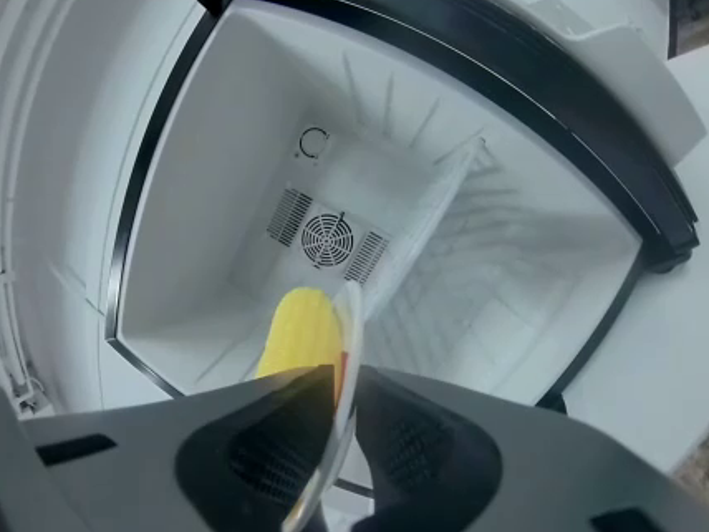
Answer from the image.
the round fan grille at (x=327, y=239) grip opening = 7.9 cm
